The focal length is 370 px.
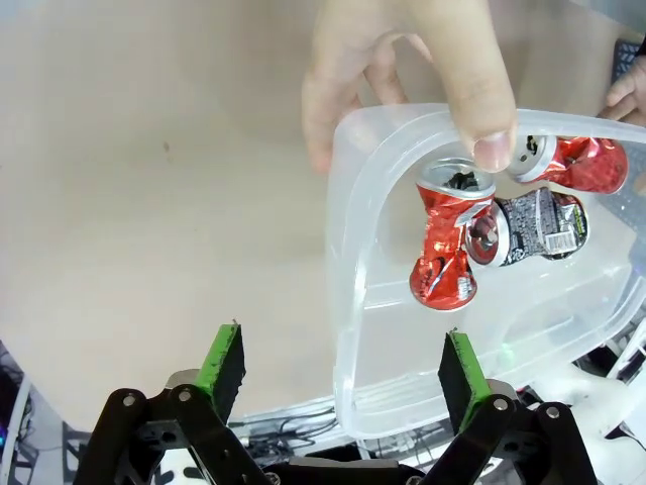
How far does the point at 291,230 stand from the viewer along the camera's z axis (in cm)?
38.7

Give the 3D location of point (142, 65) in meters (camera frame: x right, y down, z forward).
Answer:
(-0.154, -0.156, 0.260)

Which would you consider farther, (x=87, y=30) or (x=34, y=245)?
(x=34, y=245)

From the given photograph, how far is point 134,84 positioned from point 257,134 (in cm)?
12.4

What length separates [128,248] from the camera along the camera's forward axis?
346 mm

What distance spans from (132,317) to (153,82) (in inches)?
10.57

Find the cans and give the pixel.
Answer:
[445,236]

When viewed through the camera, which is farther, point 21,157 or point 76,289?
point 76,289

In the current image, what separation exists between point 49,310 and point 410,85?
18.99 inches

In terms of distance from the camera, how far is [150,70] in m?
0.27

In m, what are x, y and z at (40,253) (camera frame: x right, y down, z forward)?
(-0.308, 0.006, 0.316)

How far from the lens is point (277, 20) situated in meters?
0.27

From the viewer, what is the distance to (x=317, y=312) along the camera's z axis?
0.46 meters

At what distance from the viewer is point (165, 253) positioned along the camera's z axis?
1.181 ft

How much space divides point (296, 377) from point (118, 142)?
15.59 inches

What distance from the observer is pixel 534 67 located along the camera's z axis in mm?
351

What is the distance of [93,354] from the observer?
15.86 inches

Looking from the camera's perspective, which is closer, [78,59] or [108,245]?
[78,59]
